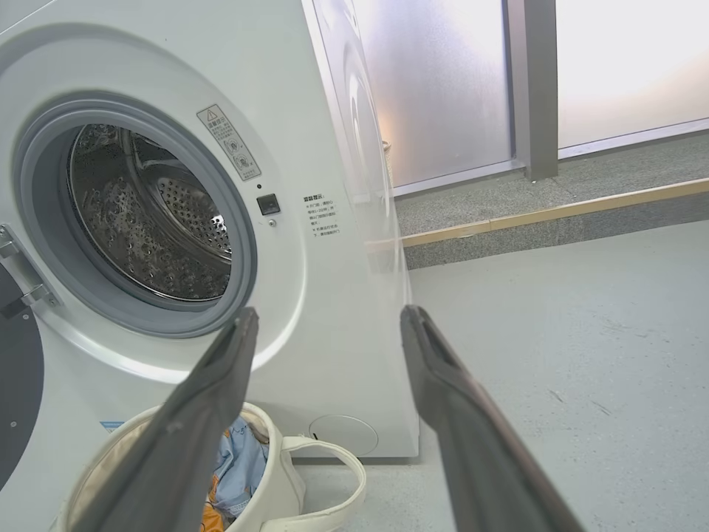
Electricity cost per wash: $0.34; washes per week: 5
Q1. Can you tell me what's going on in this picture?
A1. A gripper is held in front of an open, front-loading white washing machine, with a basket of clothes on the floor beside it.

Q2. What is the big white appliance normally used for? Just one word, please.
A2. Laundry

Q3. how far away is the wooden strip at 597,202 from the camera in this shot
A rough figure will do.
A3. Depth: 100cm.

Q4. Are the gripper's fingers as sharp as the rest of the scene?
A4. No, the two dark fingers look blurry while the things behind them are clearer.

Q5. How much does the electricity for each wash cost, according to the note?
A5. The electricity costs $0.34 per wash.

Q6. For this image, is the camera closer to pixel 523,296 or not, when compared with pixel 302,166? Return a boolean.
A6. false

